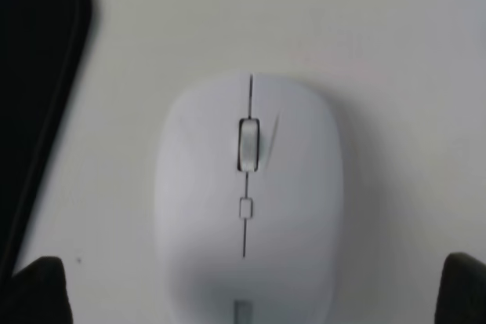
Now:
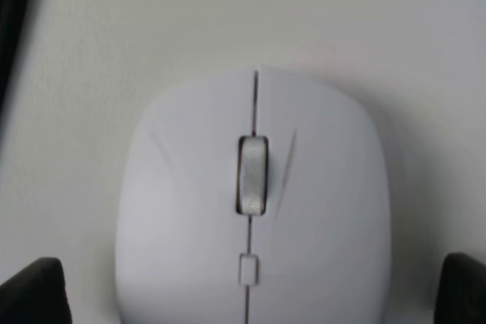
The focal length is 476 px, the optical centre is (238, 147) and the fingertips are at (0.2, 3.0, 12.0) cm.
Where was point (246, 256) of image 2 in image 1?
[244, 199]
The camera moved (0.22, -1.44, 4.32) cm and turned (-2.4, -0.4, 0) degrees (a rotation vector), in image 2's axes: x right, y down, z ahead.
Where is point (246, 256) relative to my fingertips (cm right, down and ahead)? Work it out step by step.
Same point in image 1: (244, 199)
Lens distortion: small
Without the rotation = (244, 199) rotated by (2.4, 0.4, 0) degrees = (247, 179)
Disparity in y = 179 - 256 = -77 px
Pixels from centre = 179 - 147 = 32 px
Depth = (focal length * move down - pixels from centre * move ahead) / disparity = (476 * (-1.44) - 32 * 4.32) / (-77) = (-685.44 - 138.24) / (-77) = -823.68 / (-77) = 10.7 cm
Right of the camera = (x - centre x) * depth / focal length = (246 - 238) * 10.7 / 476 = 0.2 cm
Down from the camera = (y - centre y) * depth / focal length = (256 - 147) * 10.7 / 476 = 2.5 cm
Offset = (right, down, depth) - fingertips = (0.2, 2.5, 10.7) - (0.2, 3.0, 12.0) = (0.0, -0.5, -1.3) cm
If I closed now, would that point be between the fingertips? maybe
